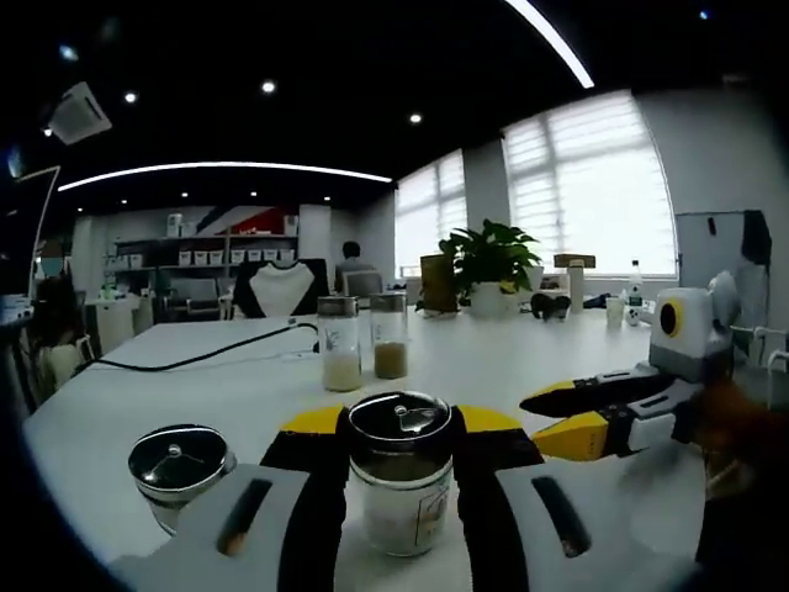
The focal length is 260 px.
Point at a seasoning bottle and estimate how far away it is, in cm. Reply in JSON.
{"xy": [338, 311], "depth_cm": 30.3}
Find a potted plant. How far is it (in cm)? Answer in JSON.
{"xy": [494, 259], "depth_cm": 88.3}
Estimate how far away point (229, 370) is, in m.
0.35
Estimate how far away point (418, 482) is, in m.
0.08
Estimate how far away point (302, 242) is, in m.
4.82
